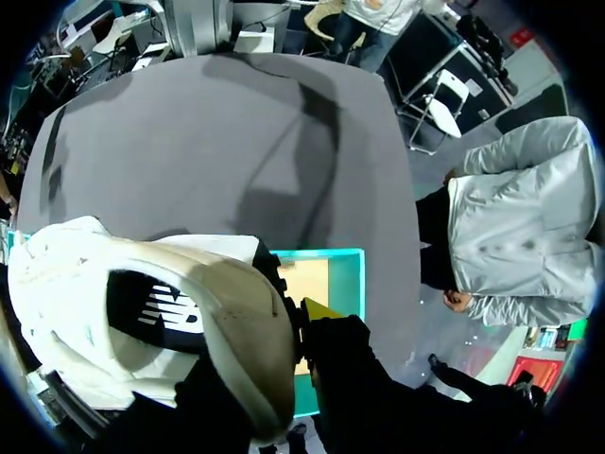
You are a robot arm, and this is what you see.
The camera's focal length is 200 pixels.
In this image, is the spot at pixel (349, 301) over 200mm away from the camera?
yes
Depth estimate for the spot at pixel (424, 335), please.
1328mm
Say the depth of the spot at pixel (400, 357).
425mm
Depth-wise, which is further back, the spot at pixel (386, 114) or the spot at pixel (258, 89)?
the spot at pixel (386, 114)
